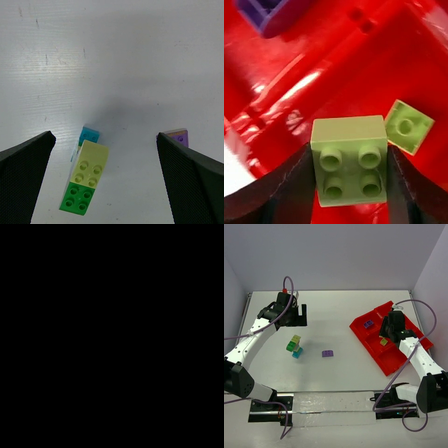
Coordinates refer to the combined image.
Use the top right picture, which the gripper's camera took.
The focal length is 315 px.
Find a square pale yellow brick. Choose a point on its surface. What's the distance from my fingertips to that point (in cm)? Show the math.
Where the fingertips would meet: at (351, 152), depth ≈ 14.9 cm
Square pale yellow brick: at (350, 163), depth ≈ 13.5 cm
Ahead = object depth - fingertip depth = 13.5 - 14.9 = -1.4 cm
Right of the fingertips ≈ 0.0 cm
Down from the fingertips ≈ 0.3 cm
Straight-line distance = √(ahead² + right² + down²) = √((-1.4)² + 0.0² + 0.3²) = 1.4 cm
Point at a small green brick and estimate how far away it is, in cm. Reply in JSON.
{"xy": [407, 127], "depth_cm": 23.6}
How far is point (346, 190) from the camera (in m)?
0.141
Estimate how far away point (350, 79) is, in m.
0.250
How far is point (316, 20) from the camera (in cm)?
25.9
